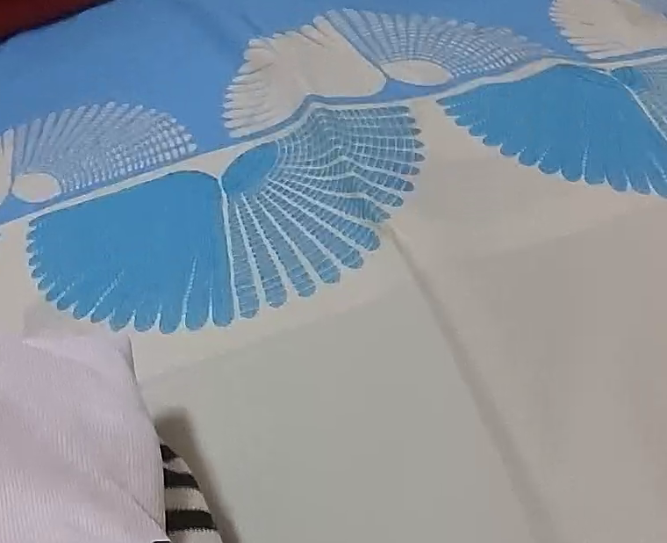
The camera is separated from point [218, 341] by 0.312 metres.
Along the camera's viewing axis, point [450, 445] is 0.254 metres out.
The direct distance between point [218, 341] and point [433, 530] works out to 0.139 metres.
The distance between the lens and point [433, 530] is 0.229 metres.
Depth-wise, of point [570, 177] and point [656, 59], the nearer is point [570, 177].
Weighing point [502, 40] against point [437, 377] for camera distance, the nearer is point [437, 377].
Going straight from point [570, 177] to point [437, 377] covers 0.166 metres.
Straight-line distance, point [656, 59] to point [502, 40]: 0.128 metres.
